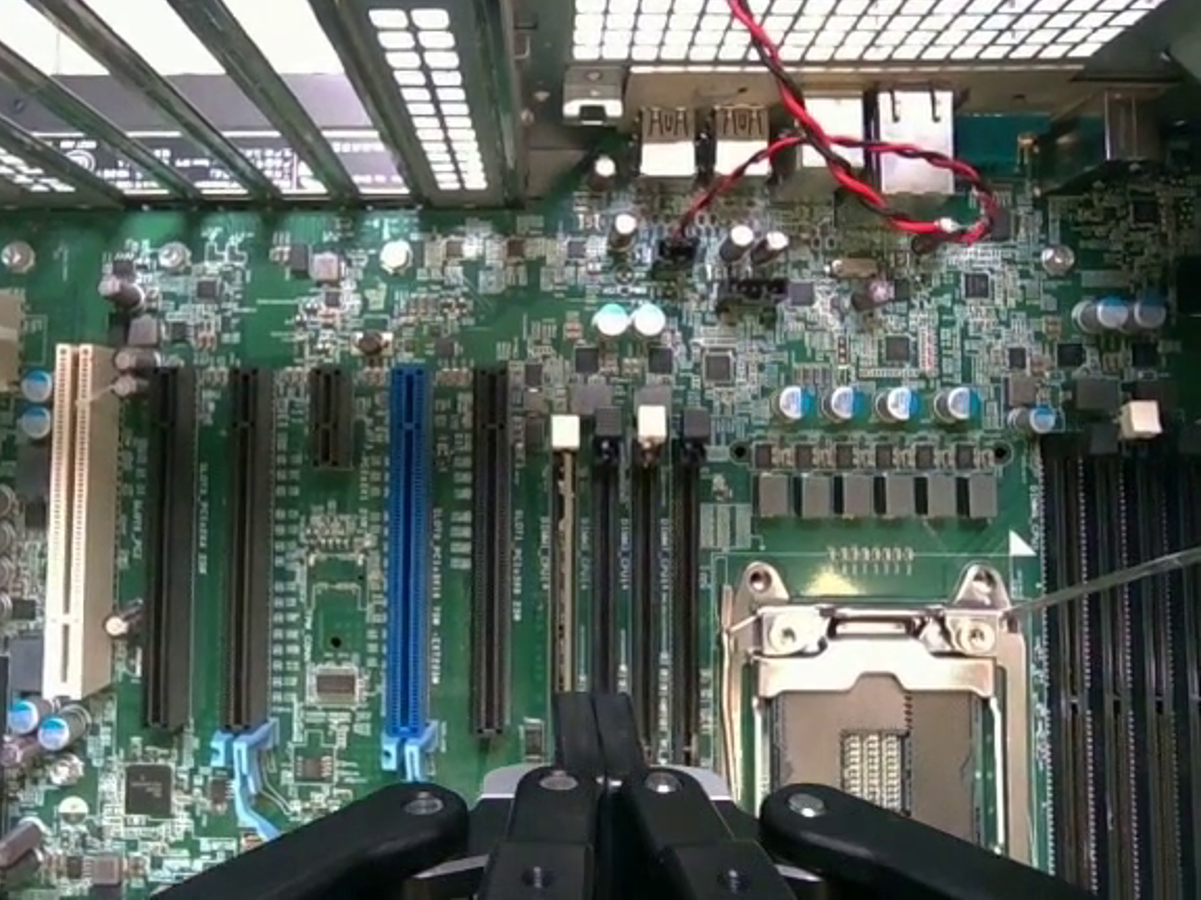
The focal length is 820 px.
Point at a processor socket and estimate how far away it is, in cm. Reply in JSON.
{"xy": [889, 703], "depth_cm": 20.3}
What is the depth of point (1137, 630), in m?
0.20
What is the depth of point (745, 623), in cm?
20.6
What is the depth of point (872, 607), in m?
0.20
